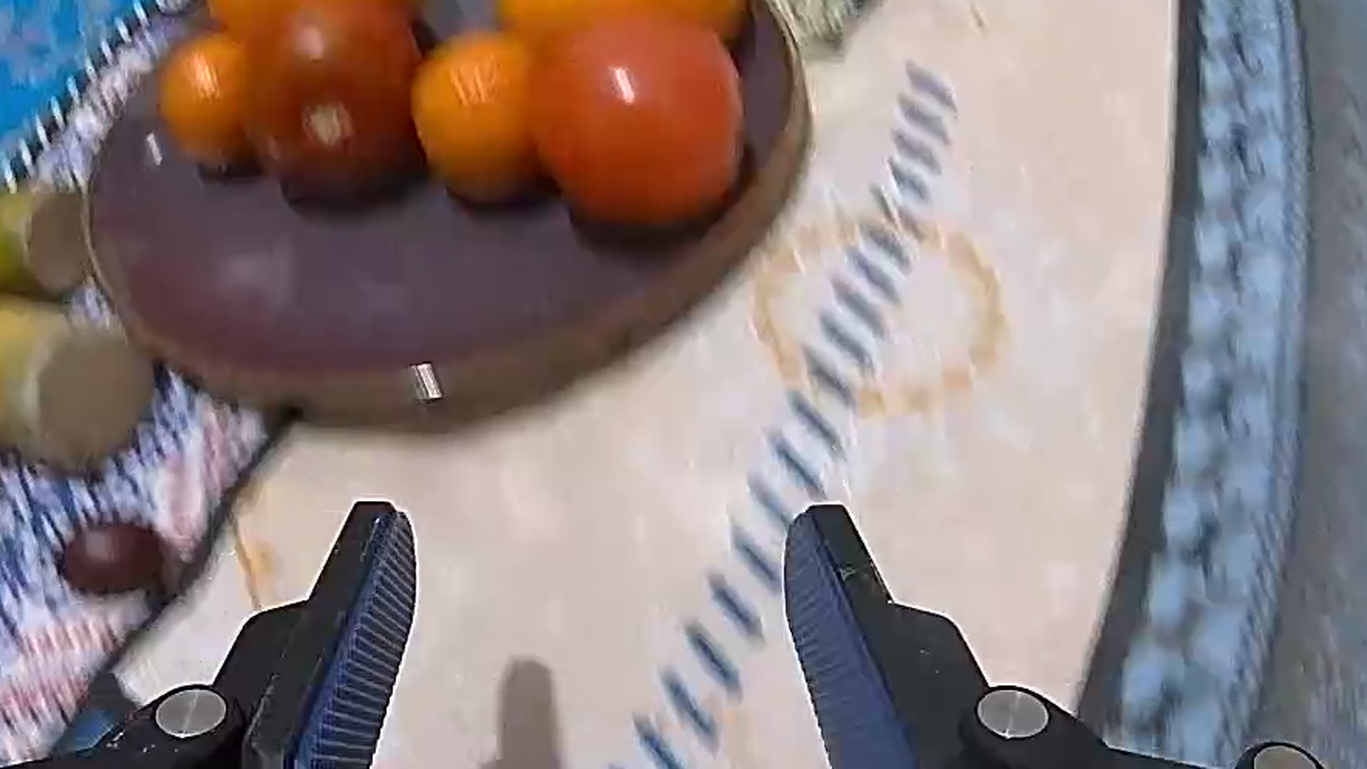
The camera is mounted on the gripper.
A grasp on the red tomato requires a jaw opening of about 4.4 cm.
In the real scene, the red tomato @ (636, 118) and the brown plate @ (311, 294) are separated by 9.1 cm, point to point.
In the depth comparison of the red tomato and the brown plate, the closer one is the red tomato.
